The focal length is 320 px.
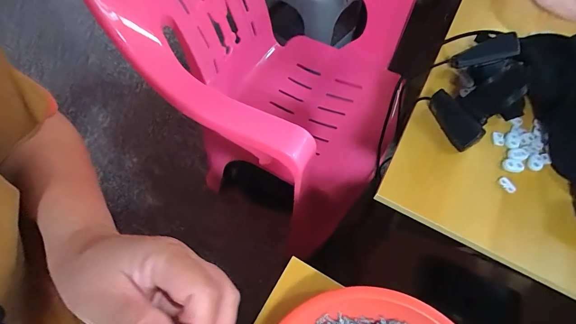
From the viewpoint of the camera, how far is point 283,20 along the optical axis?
108.9 centimetres

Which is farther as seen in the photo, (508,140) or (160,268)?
(508,140)

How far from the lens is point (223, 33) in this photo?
675 mm

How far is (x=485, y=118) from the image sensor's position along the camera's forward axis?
350 mm

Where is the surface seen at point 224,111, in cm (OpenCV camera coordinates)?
(-8.8, -7.0, 44.5)

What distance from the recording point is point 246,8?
697 millimetres

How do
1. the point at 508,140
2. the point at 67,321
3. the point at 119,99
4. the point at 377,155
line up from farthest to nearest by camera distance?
the point at 119,99, the point at 377,155, the point at 508,140, the point at 67,321

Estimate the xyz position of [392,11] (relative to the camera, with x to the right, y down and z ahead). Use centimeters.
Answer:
(22.6, -32.7, 69.4)

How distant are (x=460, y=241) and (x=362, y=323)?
140 millimetres

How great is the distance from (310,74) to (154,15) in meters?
0.383

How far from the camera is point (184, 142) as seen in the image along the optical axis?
100.3 centimetres

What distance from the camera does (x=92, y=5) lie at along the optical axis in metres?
0.414

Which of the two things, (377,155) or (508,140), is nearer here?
(508,140)

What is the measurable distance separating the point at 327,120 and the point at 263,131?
305 millimetres

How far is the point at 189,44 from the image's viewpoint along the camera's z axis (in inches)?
23.24

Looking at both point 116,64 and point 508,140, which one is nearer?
point 508,140

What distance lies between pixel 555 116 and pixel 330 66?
1.584 ft

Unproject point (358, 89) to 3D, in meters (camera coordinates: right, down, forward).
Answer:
(0.160, -0.166, 0.730)

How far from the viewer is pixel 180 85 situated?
45.4 centimetres

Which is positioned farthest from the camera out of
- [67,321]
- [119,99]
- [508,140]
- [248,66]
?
[119,99]

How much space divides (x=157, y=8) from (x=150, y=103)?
0.676 m

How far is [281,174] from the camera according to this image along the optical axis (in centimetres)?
59.3

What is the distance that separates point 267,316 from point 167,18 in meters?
0.502
